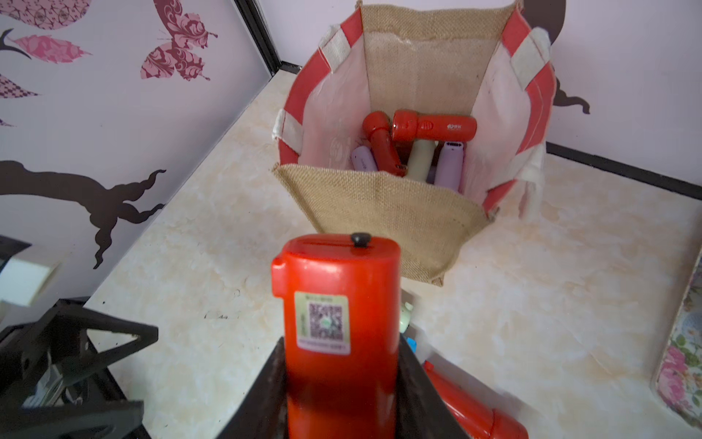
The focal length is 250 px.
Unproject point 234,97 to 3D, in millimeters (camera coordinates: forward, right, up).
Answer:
(665, -289, 287)

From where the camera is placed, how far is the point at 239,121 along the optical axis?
0.627m

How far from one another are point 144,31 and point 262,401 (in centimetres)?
65.2

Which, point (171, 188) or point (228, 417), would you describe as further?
point (171, 188)

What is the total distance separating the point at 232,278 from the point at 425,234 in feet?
1.214

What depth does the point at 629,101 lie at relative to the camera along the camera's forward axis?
0.357 m

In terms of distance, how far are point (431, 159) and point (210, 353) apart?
1.585 ft

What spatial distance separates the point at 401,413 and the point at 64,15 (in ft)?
2.128

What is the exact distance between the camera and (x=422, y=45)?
301 millimetres

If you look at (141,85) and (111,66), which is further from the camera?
(141,85)

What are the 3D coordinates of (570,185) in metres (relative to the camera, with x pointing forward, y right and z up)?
(0.395, 0.369, 0.038)

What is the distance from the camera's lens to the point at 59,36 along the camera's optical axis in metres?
0.388

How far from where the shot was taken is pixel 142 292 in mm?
489

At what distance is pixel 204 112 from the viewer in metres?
0.617

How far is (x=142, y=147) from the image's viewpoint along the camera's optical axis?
0.540m

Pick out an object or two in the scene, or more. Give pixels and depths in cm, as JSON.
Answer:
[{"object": "tan burlap tote bag", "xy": [379, 212], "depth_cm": 24.2}, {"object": "red flashlight", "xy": [338, 304], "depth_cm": 6.9}]

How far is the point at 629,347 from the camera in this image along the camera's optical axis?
0.307 m

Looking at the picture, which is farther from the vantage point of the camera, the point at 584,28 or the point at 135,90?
the point at 135,90
